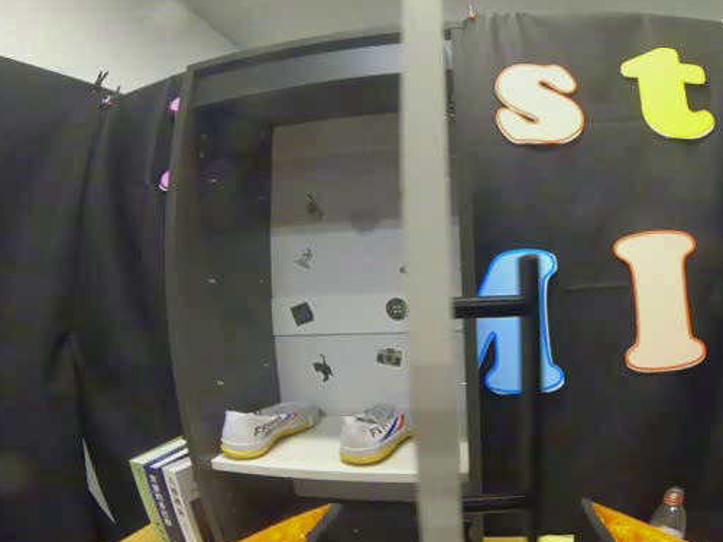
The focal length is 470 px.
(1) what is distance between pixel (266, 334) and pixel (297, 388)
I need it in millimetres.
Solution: Approximately 126 mm.
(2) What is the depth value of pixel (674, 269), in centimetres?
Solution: I'd say 74.5 cm.
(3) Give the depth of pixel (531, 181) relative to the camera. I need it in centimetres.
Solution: It's 86.0 cm away.
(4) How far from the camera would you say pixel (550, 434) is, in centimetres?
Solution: It's 78.9 cm away.
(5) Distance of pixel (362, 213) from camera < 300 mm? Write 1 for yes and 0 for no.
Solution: 0
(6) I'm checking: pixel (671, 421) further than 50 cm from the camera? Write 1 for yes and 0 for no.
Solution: 1
